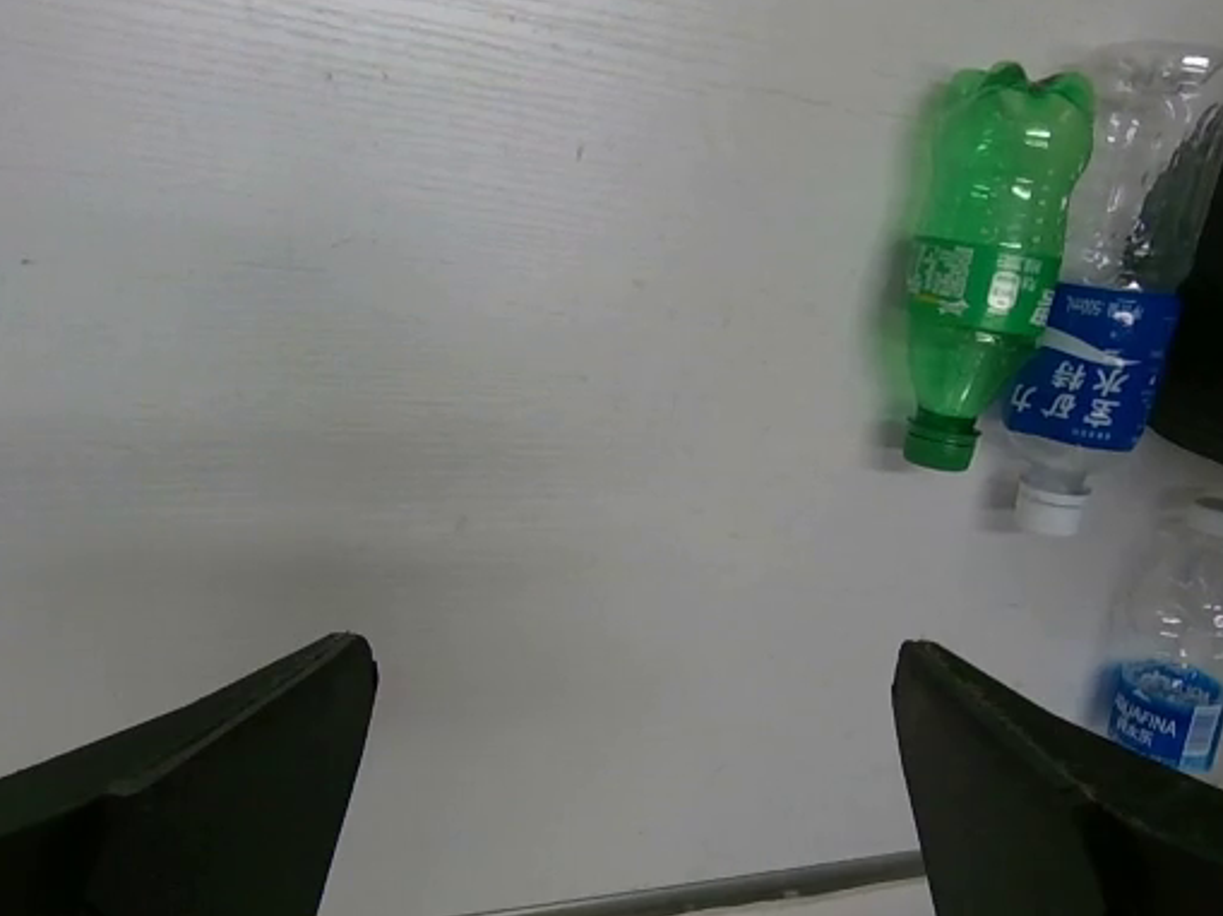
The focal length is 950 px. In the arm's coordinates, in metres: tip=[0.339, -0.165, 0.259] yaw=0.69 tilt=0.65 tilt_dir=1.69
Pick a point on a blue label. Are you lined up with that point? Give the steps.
Blue label: at (1089, 385)
Spot straight below the gripper: (413, 393)
Gap right in the image ≈ 0.275 m
Gap up in the image ≈ -0.005 m
Image right, in the arm's axes = (cos(yaw), sin(yaw)) = (cos(0.69), sin(0.69)) = (0.771, 0.637)
Image up, in the arm's axes = (-sin(yaw), cos(yaw)) = (-0.637, 0.771)
Move = gap right × image right + gap up × image up = 0.275 × (0.771, 0.637) + (-0.005) × (-0.637, 0.771) = (0.215, 0.171) m
New position = tip + move = (0.339, -0.165) + (0.215, 0.171) = (0.554, 0.006) m
Length of the move = √(0.215² + 0.171²) = 0.275 m
Lined up (within 0.02 m)? 0.275 ≥ 0.02, so no
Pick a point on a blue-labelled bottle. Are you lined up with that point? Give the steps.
Blue-labelled bottle: at (1168, 97)
Spot straight below the gripper: (413, 393)
Gap right in the image ≈ 0.301 m
Gap up in the image ≈ 0.110 m
Image right, in the arm's axes = (cos(yaw), sin(yaw)) = (cos(0.69), sin(0.69)) = (0.771, 0.637)
Image up, in the arm's axes = (-sin(yaw), cos(yaw)) = (-0.637, 0.771)
Move = gap right × image right + gap up × image up = 0.301 × (0.771, 0.637) + 0.110 × (-0.637, 0.771) = (0.162, 0.277) m
New position = tip + move = (0.339, -0.165) + (0.162, 0.277) = (0.501, 0.112) m
Length of the move = √(0.162² + 0.277²) = 0.321 m
Lined up (within 0.02 m)? 0.321 ≥ 0.02, so no
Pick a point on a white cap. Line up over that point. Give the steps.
White cap: at (1046, 513)
Spot straight below the gripper: (413, 393)
Gap right in the image ≈ 0.277 m
Gap up in the image ≈ -0.068 m
Image right, in the arm's axes = (cos(yaw), sin(yaw)) = (cos(0.69), sin(0.69)) = (0.771, 0.637)
Image up, in the arm's axes = (-sin(yaw), cos(yaw)) = (-0.637, 0.771)
Move = gap right × image right + gap up × image up = 0.277 × (0.771, 0.637) + (-0.068) × (-0.637, 0.771) = (0.257, 0.124) m
New position = tip + move = (0.339, -0.165) + (0.257, 0.124) = (0.596, -0.041) m
Length of the move = √(0.257² + 0.124²) = 0.285 m
Lined up before moving (within 0.02 m)? 0.285 ≥ 0.02, so no
